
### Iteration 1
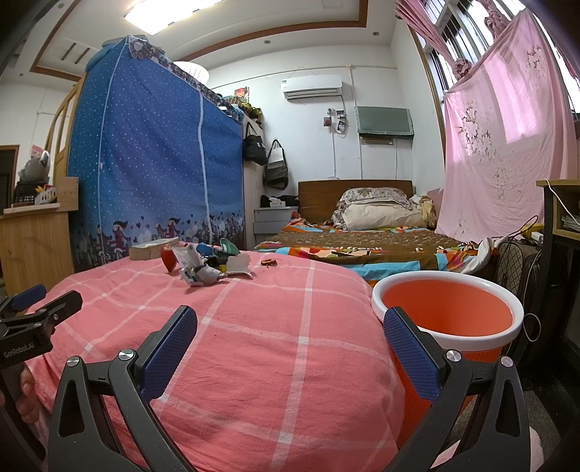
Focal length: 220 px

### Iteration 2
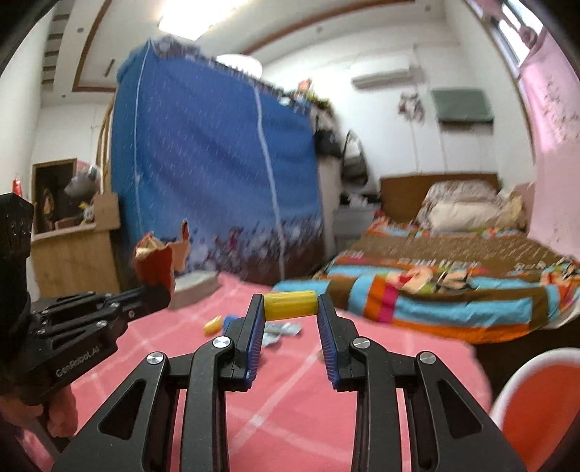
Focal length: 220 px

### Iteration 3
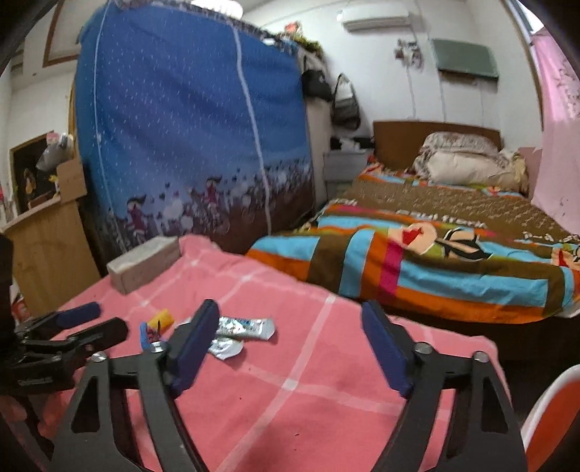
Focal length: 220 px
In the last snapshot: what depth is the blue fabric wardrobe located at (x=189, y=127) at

0.75 meters

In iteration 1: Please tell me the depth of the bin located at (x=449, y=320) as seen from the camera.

0.36 meters

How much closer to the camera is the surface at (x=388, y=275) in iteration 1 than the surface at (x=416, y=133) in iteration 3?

1.04 meters

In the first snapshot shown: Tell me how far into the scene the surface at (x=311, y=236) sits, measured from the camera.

1.65 meters

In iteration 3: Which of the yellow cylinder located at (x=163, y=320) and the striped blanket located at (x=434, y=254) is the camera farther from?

The striped blanket

